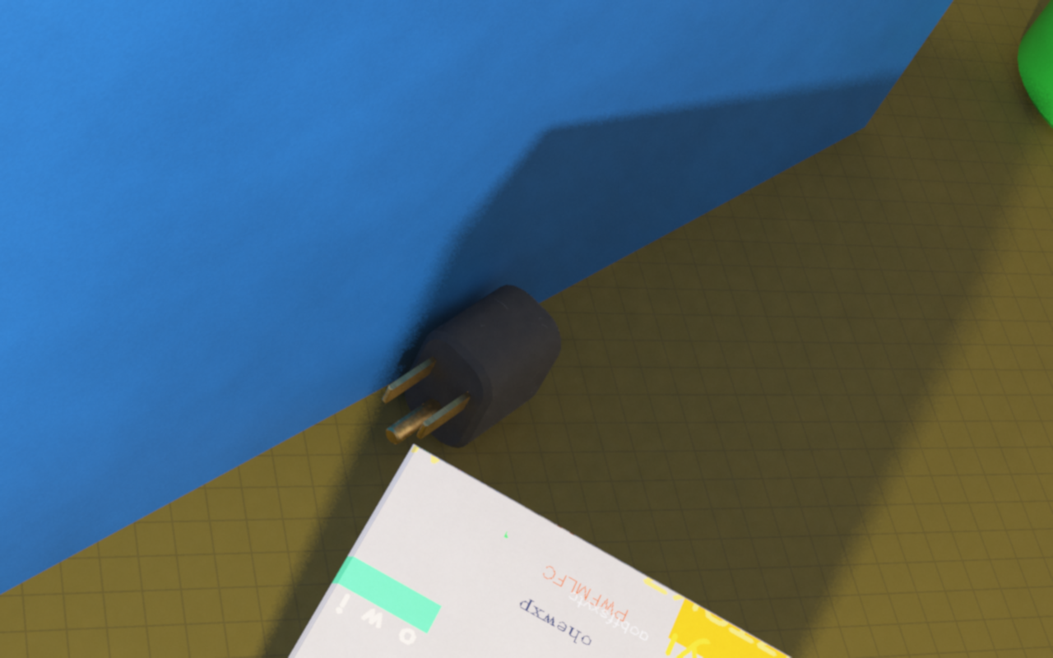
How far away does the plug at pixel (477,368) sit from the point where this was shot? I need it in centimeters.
From the lens, the plug at pixel (477,368) is about 49.0 cm away.
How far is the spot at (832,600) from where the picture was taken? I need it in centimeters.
The z-distance from the camera to the spot at (832,600) is 52.9 cm.
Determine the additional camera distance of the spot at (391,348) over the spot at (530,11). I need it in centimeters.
The spot at (391,348) is farther from the camera than the spot at (530,11) by 10.1 cm.
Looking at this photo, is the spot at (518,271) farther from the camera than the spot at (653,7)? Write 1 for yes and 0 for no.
1
